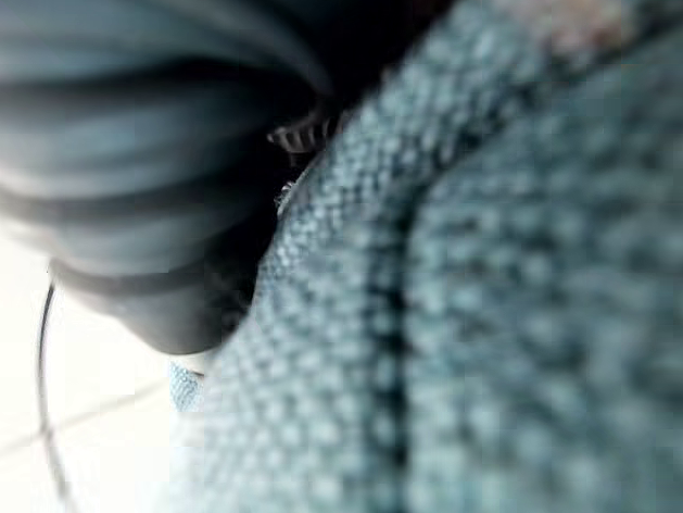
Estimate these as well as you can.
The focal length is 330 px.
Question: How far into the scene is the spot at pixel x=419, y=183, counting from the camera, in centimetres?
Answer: around 6.3 centimeters

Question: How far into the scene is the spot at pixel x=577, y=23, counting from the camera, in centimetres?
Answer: around 6.5 centimeters

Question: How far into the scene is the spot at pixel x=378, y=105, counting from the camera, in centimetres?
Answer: around 6.9 centimeters

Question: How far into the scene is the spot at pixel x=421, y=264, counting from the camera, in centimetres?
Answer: around 10.0 centimeters

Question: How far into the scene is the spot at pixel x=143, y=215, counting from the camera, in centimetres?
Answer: around 8.2 centimeters

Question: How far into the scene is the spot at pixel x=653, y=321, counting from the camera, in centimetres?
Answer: around 4.6 centimeters

